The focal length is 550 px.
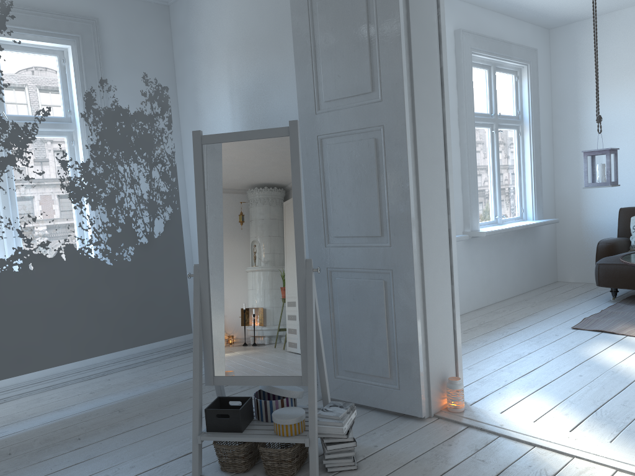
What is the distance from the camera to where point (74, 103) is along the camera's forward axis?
388 centimetres

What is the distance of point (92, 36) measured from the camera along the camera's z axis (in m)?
3.87

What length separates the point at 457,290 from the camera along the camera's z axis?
294 centimetres

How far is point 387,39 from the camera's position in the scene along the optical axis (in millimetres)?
2629

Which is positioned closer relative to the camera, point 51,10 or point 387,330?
point 387,330

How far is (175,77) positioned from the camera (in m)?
4.33

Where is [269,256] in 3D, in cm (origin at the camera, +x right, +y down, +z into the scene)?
(-21, 4, 239)

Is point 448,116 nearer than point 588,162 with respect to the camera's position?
Yes

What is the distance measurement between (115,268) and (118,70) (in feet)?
5.01

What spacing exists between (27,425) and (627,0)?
610 cm

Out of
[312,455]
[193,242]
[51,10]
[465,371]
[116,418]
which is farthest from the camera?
[193,242]

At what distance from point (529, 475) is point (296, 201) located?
4.77 ft

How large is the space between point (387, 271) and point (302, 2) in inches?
58.8

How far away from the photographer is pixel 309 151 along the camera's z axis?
3007 mm

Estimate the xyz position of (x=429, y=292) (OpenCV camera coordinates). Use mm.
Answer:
(565, 223, 2774)

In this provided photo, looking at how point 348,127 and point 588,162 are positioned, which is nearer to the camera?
point 348,127

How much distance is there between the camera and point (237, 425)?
2.36 metres

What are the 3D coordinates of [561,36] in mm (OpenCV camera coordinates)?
(2649, -2294, 5969)

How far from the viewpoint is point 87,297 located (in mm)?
3388

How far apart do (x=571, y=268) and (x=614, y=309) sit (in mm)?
1539

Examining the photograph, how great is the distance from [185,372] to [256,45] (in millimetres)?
2273

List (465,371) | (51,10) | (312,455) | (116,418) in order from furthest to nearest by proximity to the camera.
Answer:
1. (51,10)
2. (465,371)
3. (116,418)
4. (312,455)

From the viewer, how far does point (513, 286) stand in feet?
18.5
